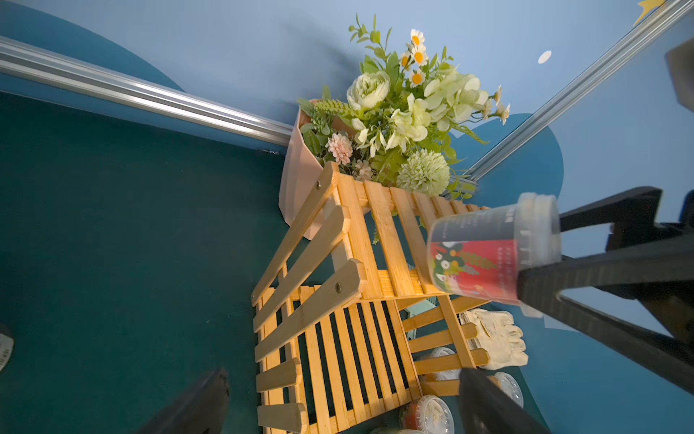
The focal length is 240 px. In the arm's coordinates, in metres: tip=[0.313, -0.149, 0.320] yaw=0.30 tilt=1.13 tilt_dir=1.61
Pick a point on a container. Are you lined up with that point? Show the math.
Container: at (485, 245)
Where the gripper would land if lowered vertically: (230, 400)
Gap right in the picture ≈ 0.088 m
Gap up in the picture ≈ 0.068 m
Picture right, in the arm's axes = (cos(yaw), sin(yaw)) = (cos(0.30), sin(0.30)) = (0.955, 0.296)
Picture up, in the arm's axes = (-sin(yaw), cos(yaw)) = (-0.296, 0.955)
Move = gap right * picture right + gap up * picture up = 0.088 * (0.955, 0.296) + 0.068 * (-0.296, 0.955) = (0.064, 0.091) m
Goal = tip + move = (0.313, -0.149) + (0.064, 0.091) = (0.377, -0.058) m
Distance to move = sqrt(0.064^2 + 0.091^2) = 0.111 m
Lined up (within 0.02 m)? 0.111 >= 0.02, so no
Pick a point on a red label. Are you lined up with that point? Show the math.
Red label: at (475, 270)
Where the gripper would land if lowered vertically: (230, 400)
Gap right in the picture ≈ 0.091 m
Gap up in the picture ≈ 0.059 m
Picture right, in the arm's axes = (cos(yaw), sin(yaw)) = (cos(0.30), sin(0.30)) = (0.955, 0.296)
Picture up, in the arm's axes = (-sin(yaw), cos(yaw)) = (-0.296, 0.955)
Move = gap right * picture right + gap up * picture up = 0.091 * (0.955, 0.296) + 0.059 * (-0.296, 0.955) = (0.069, 0.083) m
Goal = tip + move = (0.313, -0.149) + (0.069, 0.083) = (0.382, -0.066) m
Distance to move = sqrt(0.069^2 + 0.083^2) = 0.108 m
Lined up (within 0.02 m)? 0.108 >= 0.02, so no
